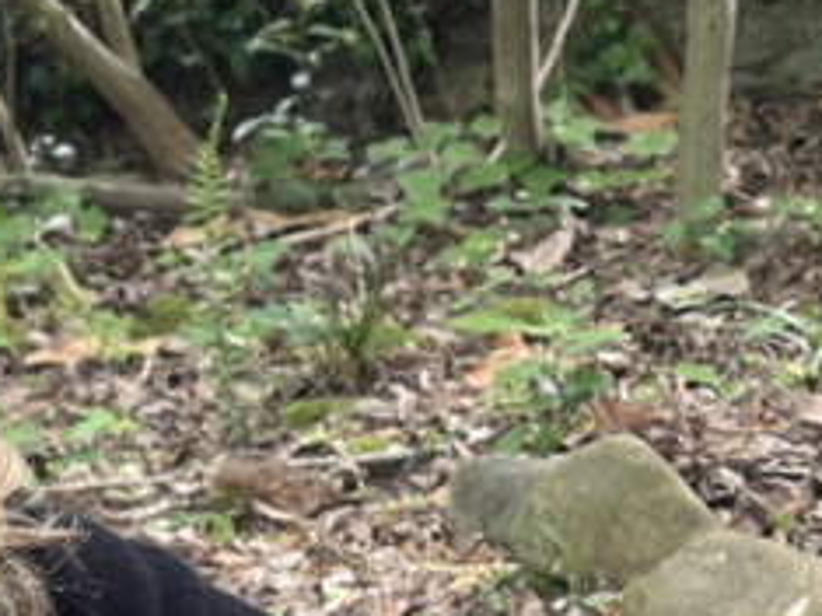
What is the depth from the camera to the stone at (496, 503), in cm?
424.6
